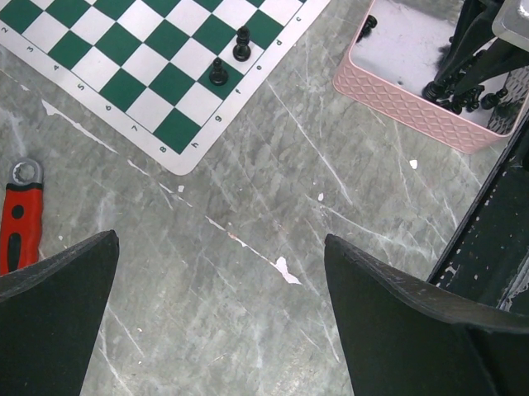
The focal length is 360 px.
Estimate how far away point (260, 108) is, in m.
0.38
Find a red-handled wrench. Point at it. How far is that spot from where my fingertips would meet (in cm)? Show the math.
Where the fingertips would meet: pixel (220, 242), depth ≈ 14.9 cm
Red-handled wrench: pixel (22, 210), depth ≈ 34.3 cm
Forward = object depth - fingertip depth = 34.3 - 14.9 = 19.4 cm
Right of the fingertips ≈ -19.9 cm
Down from the fingertips ≈ -0.7 cm
Distance = √(forward² + right² + down²) = √(19.4² + (-19.9)² + (-0.7)²) = 27.8 cm
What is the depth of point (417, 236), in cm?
36.3
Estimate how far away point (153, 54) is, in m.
0.39
